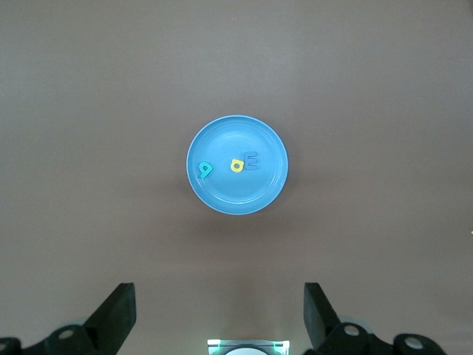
how far in front of the tool tip is the blue plate at [237, 155], along the approach
In cm, please. 41.4 cm
How far apart sideways are the gripper tips and the blue plate at [237, 155], and in what direction (cm)? 0.7 cm right
How much up-down offset separates the blue plate at [237, 155] from the TCP's approach line in the tool frame (cm)? 7.6 cm up
